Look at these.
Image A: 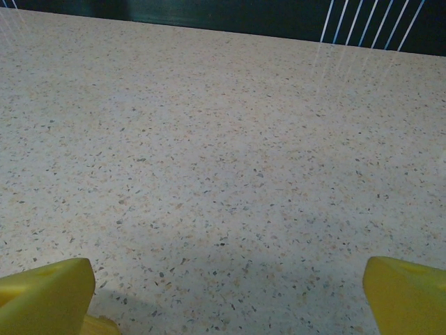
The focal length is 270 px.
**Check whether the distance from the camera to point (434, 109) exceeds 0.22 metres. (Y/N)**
Y

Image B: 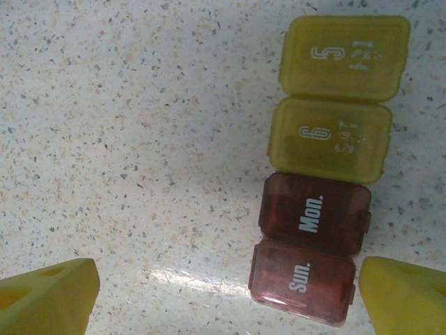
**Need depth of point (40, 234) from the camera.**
0.186 metres

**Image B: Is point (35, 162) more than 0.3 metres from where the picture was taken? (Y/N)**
N

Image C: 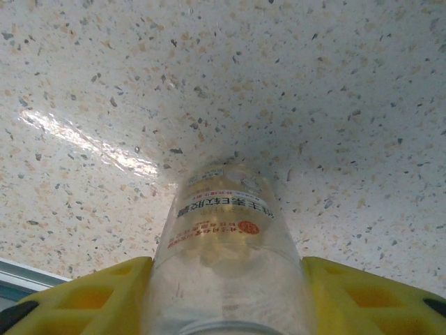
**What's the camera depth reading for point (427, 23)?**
0.106 metres

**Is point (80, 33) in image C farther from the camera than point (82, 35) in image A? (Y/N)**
N

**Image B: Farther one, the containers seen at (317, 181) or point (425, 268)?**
The containers seen at (317, 181)

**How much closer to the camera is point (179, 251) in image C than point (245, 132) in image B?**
0.056 metres

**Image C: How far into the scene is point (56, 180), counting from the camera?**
0.130 metres

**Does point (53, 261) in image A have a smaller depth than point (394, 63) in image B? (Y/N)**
N

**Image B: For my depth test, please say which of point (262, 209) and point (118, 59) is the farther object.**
Point (118, 59)

